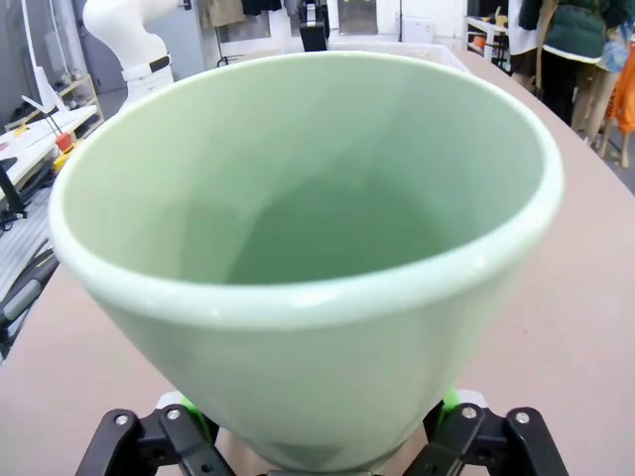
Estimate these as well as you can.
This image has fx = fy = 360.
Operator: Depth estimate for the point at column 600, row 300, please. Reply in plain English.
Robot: I'd estimate 0.205 m.
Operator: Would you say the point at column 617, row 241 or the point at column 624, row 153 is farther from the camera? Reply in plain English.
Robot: Looks like the point at column 624, row 153.
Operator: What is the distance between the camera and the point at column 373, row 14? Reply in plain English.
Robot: Maybe 3.281 m.
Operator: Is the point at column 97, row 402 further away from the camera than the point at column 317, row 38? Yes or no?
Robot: No.
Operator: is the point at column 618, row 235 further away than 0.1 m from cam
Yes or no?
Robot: Yes.
